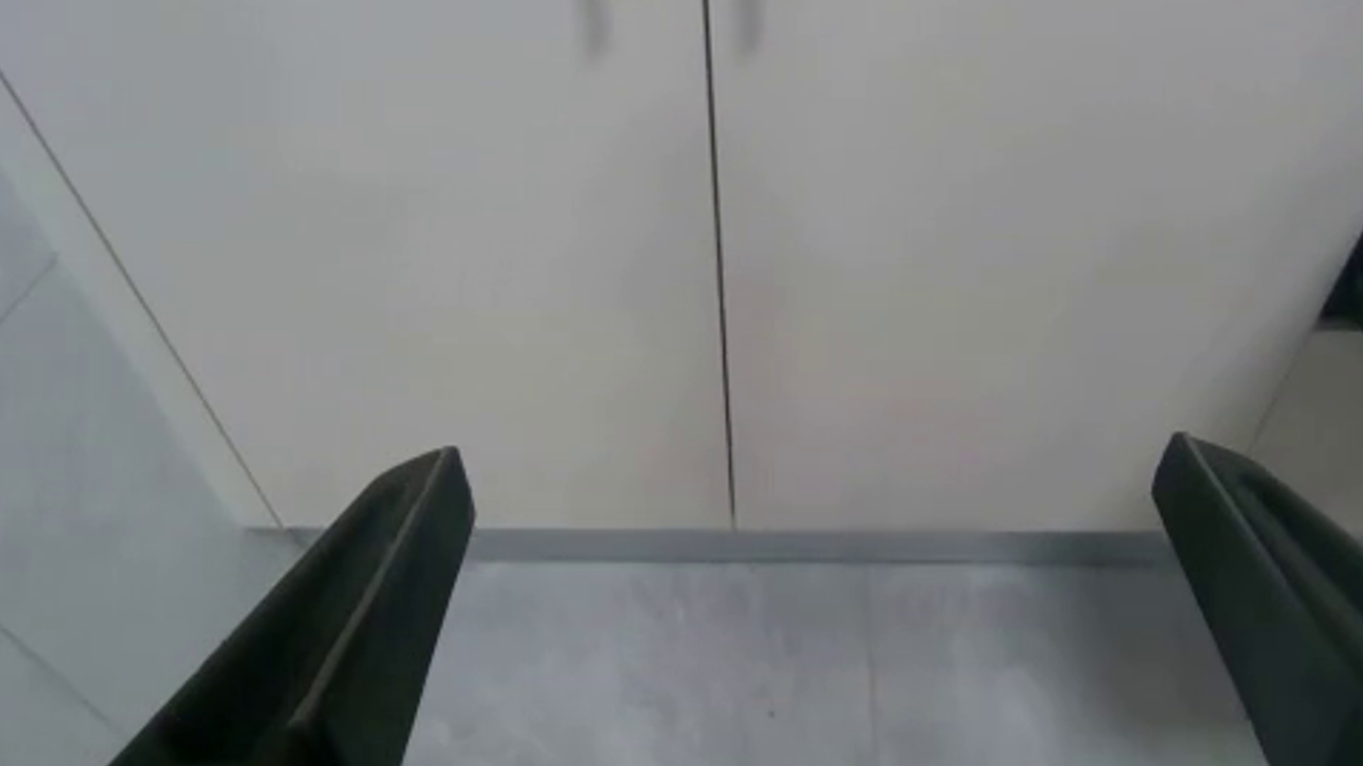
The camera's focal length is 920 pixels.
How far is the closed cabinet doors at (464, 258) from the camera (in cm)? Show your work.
Physical size ≈ 41.4 cm
Endpoints: (92, 258), (715, 258)
Size in the image = 715 − 92 = 623 px
Depth = focal length × physical size ÷ size in the image = 920 × 41.4 ÷ 623 = 61.1 cm
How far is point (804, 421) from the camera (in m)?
0.704
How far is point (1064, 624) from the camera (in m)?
0.870
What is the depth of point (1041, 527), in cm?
79.5
